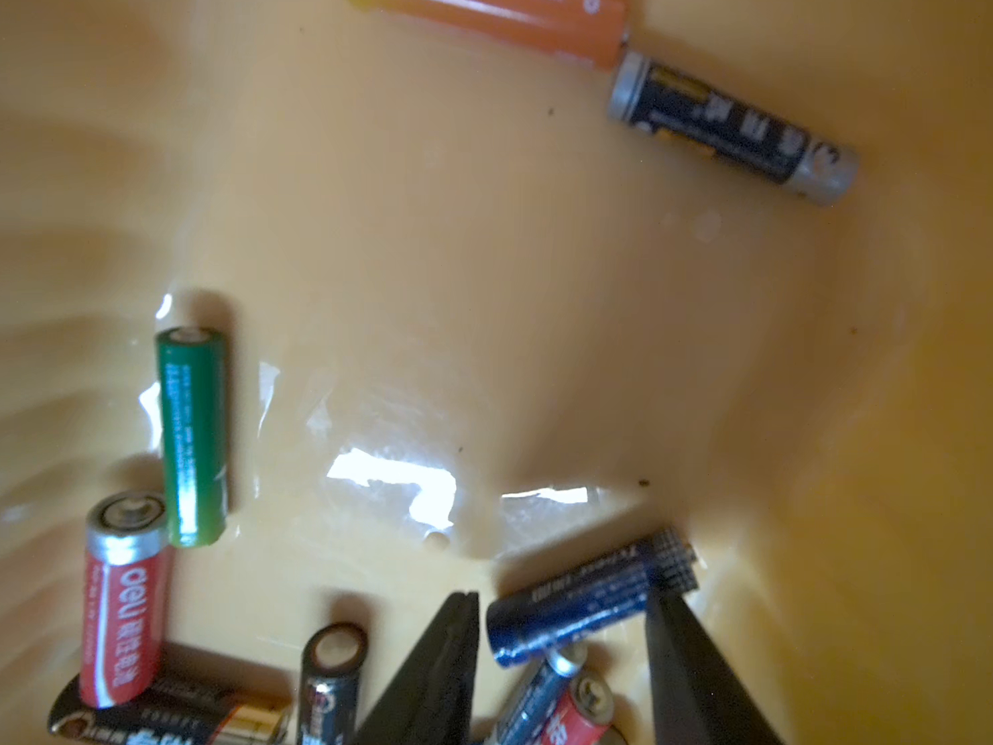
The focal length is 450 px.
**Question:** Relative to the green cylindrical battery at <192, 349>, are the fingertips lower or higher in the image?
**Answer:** lower

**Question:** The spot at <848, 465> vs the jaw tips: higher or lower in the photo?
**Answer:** higher

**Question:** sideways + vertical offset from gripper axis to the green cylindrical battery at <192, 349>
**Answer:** left: 6.6 cm, up: 5.3 cm

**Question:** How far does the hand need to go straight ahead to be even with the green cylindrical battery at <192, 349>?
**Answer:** 1.0 cm

